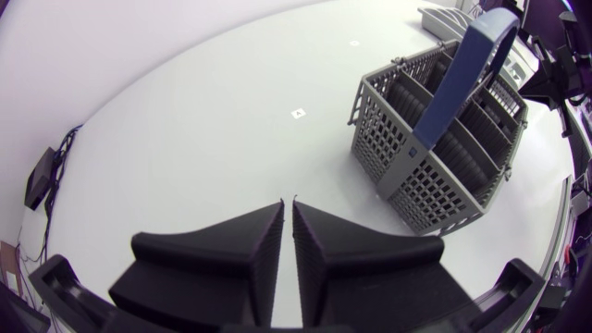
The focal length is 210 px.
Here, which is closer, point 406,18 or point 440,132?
point 440,132

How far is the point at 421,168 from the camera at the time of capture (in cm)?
14.0

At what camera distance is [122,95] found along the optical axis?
42.1cm

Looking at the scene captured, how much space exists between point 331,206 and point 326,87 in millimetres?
194

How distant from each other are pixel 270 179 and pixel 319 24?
0.415 m

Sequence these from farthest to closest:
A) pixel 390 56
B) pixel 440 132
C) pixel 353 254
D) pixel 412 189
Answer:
pixel 390 56
pixel 412 189
pixel 440 132
pixel 353 254

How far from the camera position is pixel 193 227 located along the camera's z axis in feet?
0.762

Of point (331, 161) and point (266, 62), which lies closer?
point (331, 161)

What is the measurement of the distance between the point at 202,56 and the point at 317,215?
0.482m

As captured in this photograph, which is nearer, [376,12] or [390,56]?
[390,56]

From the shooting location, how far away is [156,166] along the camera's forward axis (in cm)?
28.7

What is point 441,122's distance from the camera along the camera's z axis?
10.3cm

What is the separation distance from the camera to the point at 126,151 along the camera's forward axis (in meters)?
0.315

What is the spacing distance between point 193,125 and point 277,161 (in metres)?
0.160

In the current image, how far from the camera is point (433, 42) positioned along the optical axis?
39.0 cm

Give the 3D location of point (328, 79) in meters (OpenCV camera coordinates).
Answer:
(0.070, -0.122, 0.337)

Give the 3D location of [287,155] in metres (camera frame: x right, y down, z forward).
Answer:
(0.000, 0.006, 0.270)

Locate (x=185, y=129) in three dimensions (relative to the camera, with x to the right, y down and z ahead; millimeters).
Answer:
(-168, -34, 317)

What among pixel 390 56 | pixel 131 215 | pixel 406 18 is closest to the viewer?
pixel 131 215

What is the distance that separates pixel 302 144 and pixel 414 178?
6.07 inches

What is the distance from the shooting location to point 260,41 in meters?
0.432

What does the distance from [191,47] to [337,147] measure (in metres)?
0.479

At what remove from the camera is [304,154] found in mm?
268
